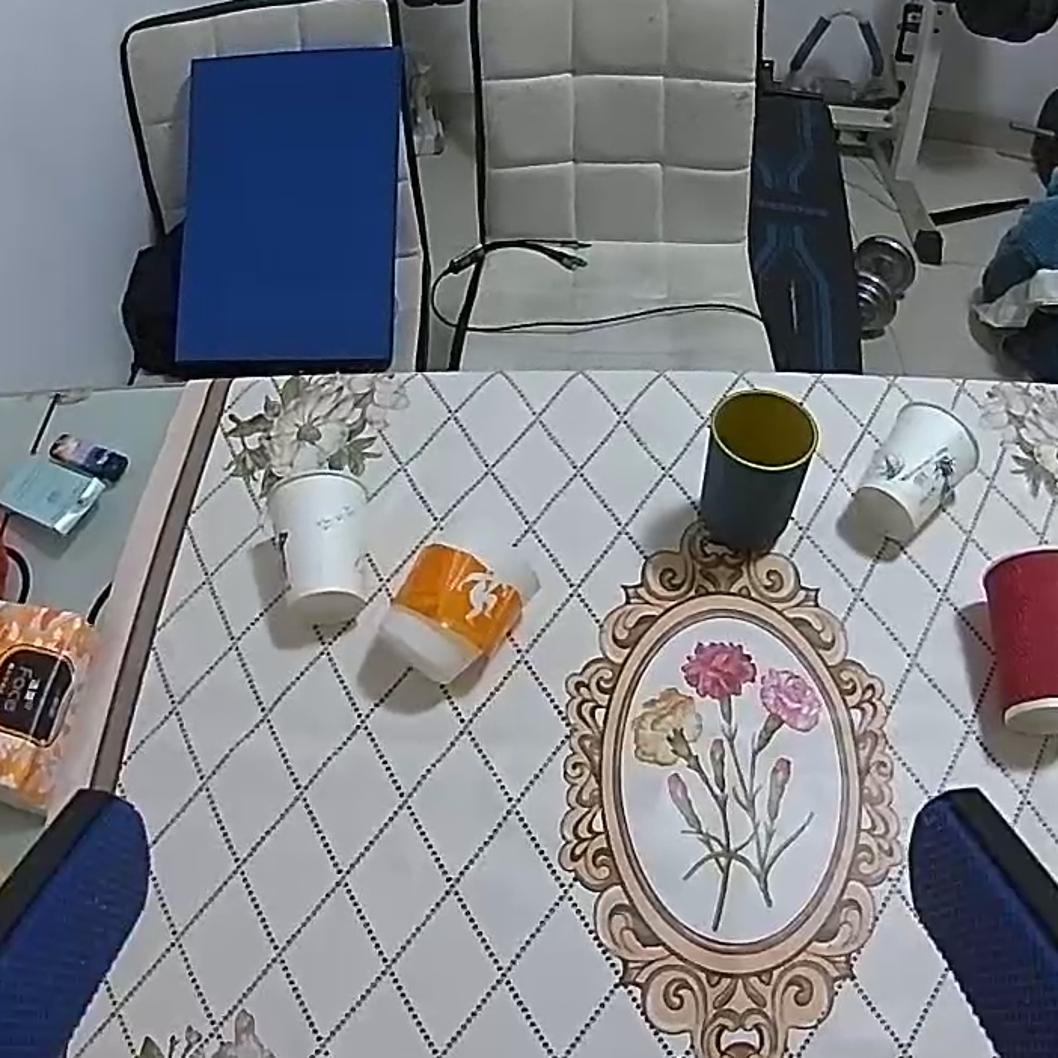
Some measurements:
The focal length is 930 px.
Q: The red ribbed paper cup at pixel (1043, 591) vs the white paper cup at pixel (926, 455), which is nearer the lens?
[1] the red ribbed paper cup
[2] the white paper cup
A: 1
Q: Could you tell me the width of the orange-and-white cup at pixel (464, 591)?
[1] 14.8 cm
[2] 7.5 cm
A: 2
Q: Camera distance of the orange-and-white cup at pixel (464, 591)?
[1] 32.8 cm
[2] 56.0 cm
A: 2
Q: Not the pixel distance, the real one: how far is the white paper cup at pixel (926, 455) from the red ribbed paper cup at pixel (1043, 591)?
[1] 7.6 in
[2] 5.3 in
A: 2
